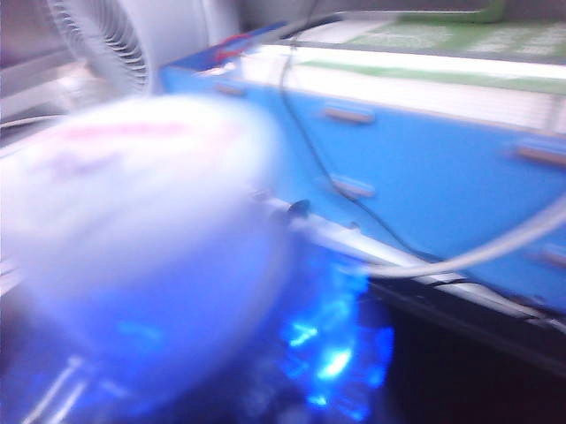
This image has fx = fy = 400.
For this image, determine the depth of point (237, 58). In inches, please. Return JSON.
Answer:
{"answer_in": 14.3}
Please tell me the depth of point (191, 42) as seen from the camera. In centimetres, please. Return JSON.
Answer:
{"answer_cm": 47.8}
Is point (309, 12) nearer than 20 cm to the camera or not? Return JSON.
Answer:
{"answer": false}
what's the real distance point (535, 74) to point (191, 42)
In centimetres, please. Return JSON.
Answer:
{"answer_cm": 37.8}
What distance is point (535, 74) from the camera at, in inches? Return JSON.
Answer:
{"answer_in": 8.9}
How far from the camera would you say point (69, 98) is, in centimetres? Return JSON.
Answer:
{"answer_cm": 51.8}
